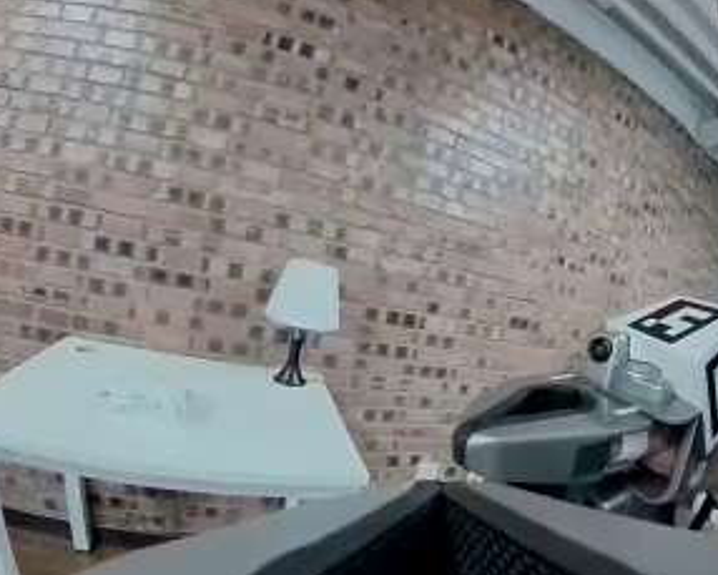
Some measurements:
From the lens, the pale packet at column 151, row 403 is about 70 cm away.
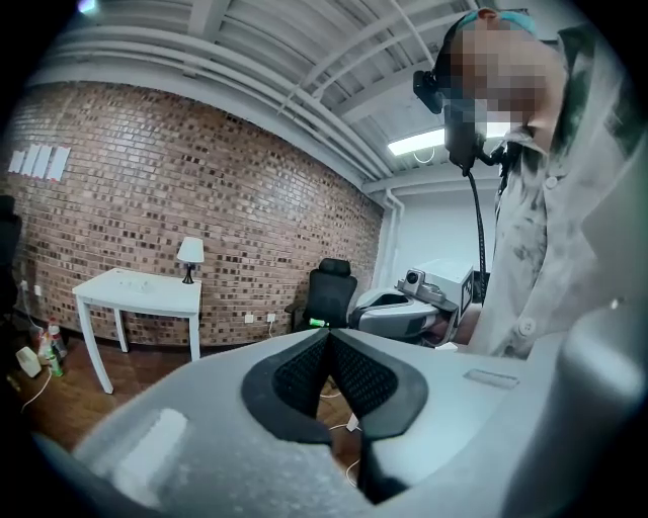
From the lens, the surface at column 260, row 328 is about 150 cm away.
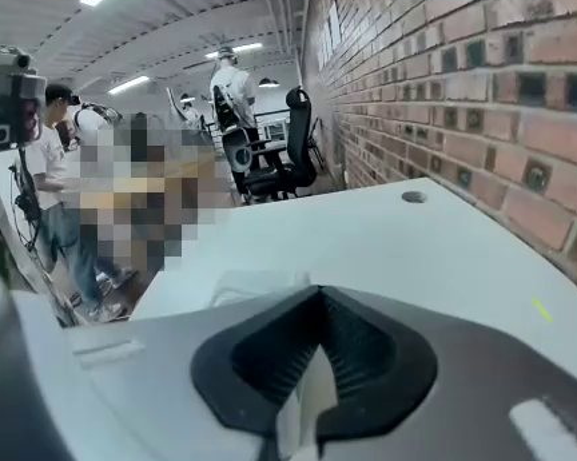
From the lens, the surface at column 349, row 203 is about 40 cm away.
